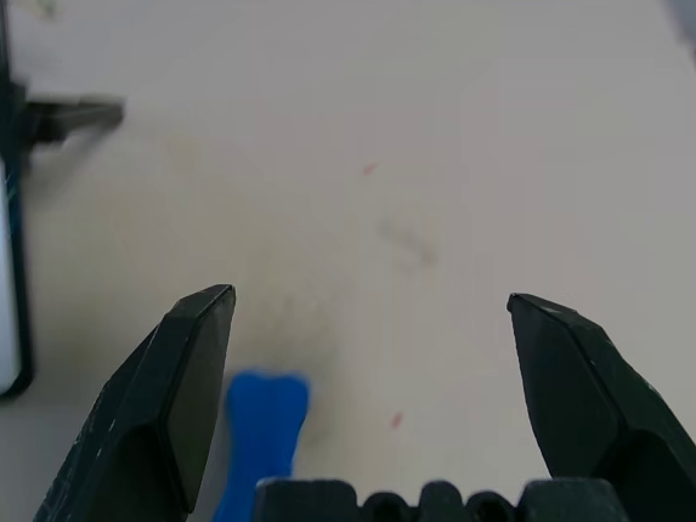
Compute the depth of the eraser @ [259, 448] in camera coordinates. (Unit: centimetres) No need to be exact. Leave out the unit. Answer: 16
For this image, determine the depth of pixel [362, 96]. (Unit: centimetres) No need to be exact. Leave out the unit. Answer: 28
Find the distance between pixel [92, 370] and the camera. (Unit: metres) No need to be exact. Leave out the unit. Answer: 0.18
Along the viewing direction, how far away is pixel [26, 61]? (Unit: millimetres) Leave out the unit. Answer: 263
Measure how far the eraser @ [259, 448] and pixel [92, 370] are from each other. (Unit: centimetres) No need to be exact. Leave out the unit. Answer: 7
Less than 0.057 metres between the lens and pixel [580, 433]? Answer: No
